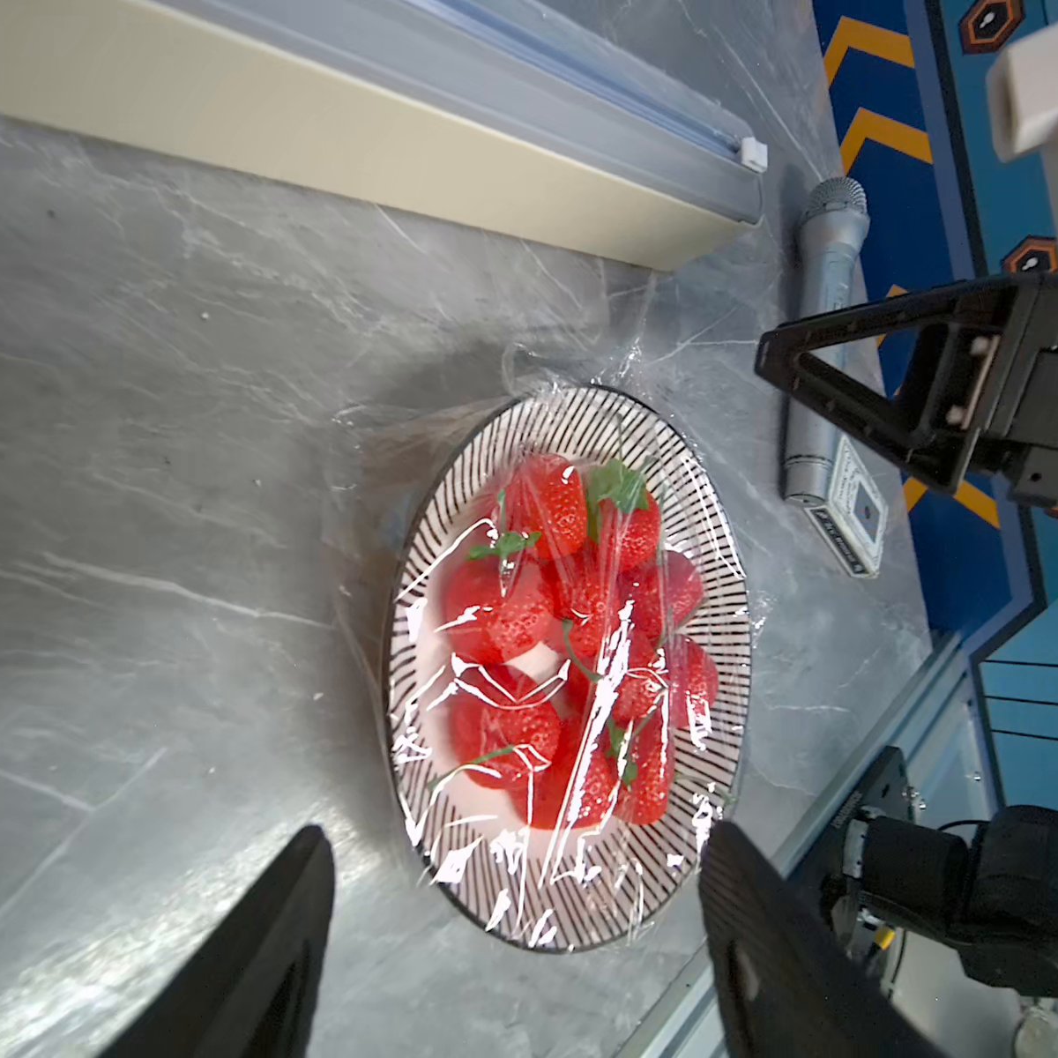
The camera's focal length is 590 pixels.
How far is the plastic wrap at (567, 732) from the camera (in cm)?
20.3
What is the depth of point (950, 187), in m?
0.544
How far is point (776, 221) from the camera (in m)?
0.443
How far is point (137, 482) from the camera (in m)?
0.173
